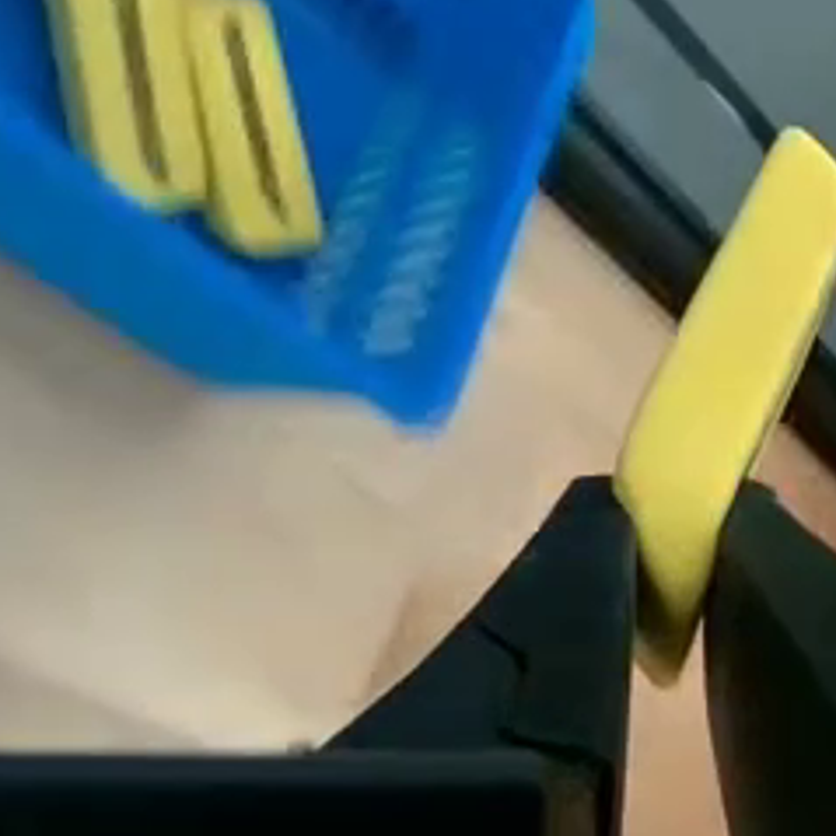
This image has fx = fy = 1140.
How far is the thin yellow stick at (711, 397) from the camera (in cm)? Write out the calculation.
Actual size ≈ 1.2 cm
Edges: (654, 374), (774, 423)
Size in the image = √((774 − 654)² + (423 − 374)²) = 130 px
Distance = focal length × actual size / size in the image = 1140 × 1.2 / 130 = 10.5 cm
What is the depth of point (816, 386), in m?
0.359
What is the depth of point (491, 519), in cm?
26.8
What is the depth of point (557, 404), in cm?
29.2
